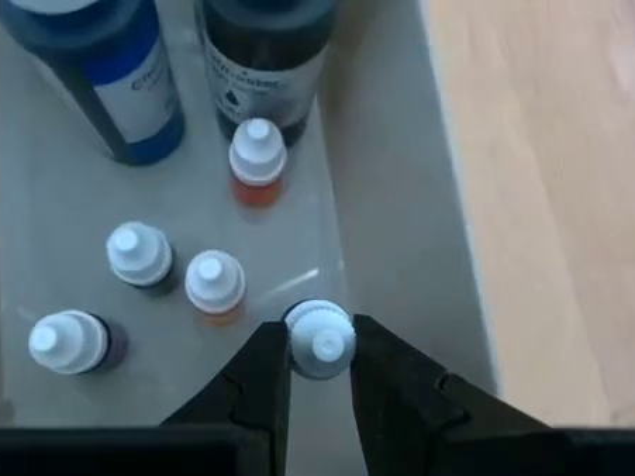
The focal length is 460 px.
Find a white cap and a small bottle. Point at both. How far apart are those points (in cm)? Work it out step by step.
White cap: at (258, 154), depth: about 13.3 cm
Small bottle: at (217, 280), depth: about 13.1 cm
Gap in the image plane: about 3.8 cm
Depth gap = 13.3 - 13.1 = 0.2 cm
Total distance = sqrt(gap in the image plane^2 + depth gap^2) = sqrt(3.8^2 + 0.2^2) = 3.8 cm
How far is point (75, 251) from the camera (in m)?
0.16
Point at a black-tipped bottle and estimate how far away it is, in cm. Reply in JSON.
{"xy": [266, 34], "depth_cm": 10.4}
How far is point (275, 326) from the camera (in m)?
0.10
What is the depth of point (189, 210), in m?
0.17
